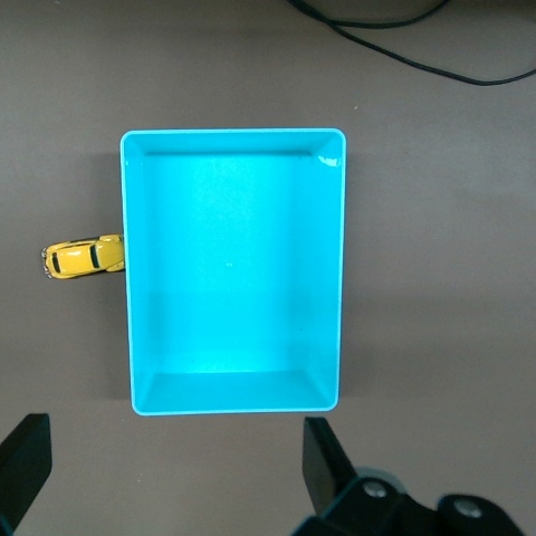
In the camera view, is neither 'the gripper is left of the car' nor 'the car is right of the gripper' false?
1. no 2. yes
1.
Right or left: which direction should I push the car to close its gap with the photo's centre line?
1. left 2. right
2.
